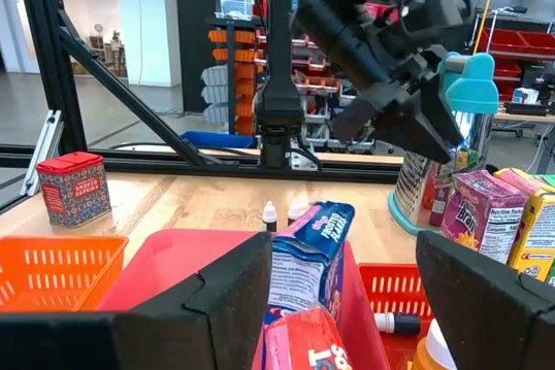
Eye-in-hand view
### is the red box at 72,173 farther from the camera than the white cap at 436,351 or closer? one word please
Farther

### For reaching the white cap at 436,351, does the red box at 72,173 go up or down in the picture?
Down

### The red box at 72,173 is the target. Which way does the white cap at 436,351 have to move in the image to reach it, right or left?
Left

